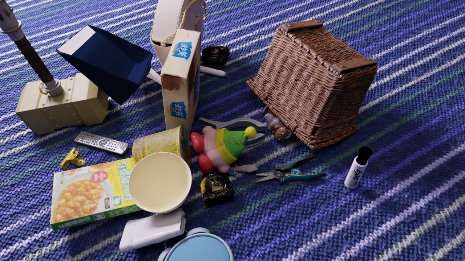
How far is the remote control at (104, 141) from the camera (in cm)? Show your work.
Opposite edges: (77, 135), (127, 149)
True span across the line of sight: about 12.2 cm
Span in the image = sqrt((127 - 77)^2 + (149 - 135)^2) = 52 px
Focal length: about 330 px
Distance from the camera = focal length * true span / span in the image = 330 * 12.2 / 52 = 77.4 cm
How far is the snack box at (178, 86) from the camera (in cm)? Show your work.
Opposite edges: (181, 28), (177, 126)
True span across the line of sight: about 22.1 cm
Span in the image = sqrt((181 - 177)^2 + (126 - 28)^2) = 98 px
Distance from the camera = focal length * true span / span in the image = 330 * 22.1 / 98 = 74.4 cm
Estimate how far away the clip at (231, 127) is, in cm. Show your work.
Opposite edges: (200, 117), (256, 145)
True span across the line of sight: about 14.4 cm
Span in the image = sqrt((256 - 200)^2 + (145 - 117)^2) = 63 px
Distance from the camera = focal length * true span / span in the image = 330 * 14.4 / 63 = 75.4 cm
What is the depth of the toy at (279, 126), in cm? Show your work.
Opposite edges: (265, 107), (295, 137)
True span across the line of sight: about 9.9 cm
Span in the image = sqrt((295 - 265)^2 + (137 - 107)^2) = 42 px
Distance from the camera = focal length * true span / span in the image = 330 * 9.9 / 42 = 77.8 cm
